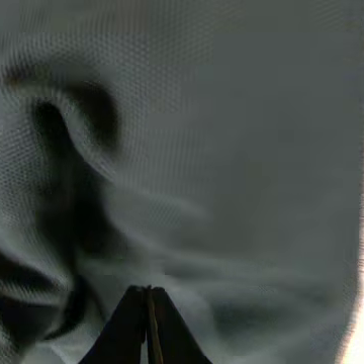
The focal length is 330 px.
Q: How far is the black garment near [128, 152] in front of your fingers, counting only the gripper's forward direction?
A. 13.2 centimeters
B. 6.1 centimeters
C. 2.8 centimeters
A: C.
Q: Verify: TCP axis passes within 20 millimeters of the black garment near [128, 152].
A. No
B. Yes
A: A.
